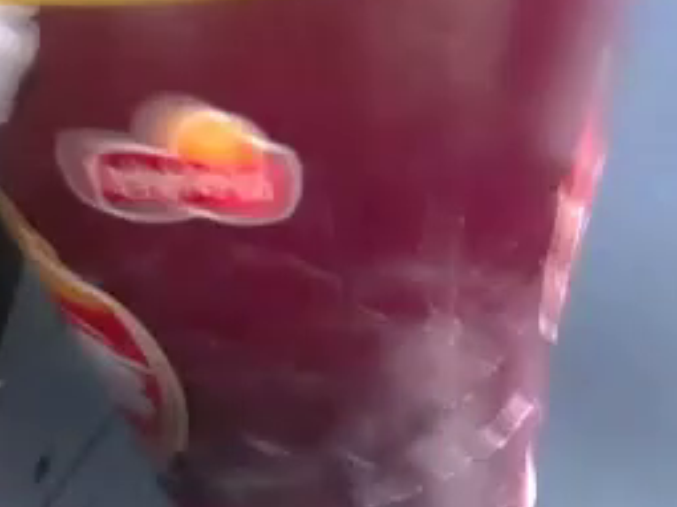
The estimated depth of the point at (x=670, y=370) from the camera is 25cm.
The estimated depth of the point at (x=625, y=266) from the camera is 28cm.
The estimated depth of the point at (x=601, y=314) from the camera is 26cm.
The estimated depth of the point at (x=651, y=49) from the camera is 34cm.
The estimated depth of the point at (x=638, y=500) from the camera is 23cm.
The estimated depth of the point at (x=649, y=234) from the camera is 28cm.
